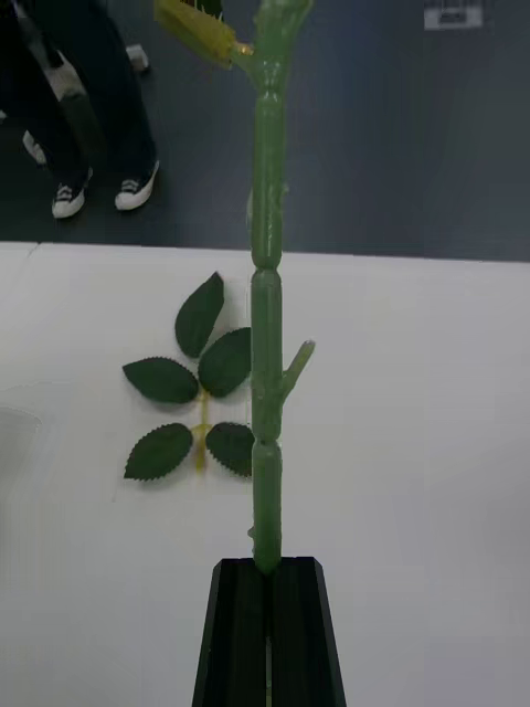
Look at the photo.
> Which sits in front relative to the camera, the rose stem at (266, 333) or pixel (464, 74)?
The rose stem at (266, 333).
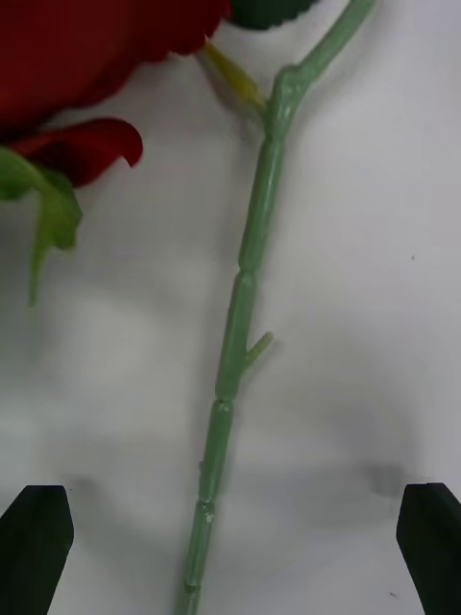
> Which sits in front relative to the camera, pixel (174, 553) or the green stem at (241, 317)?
The green stem at (241, 317).
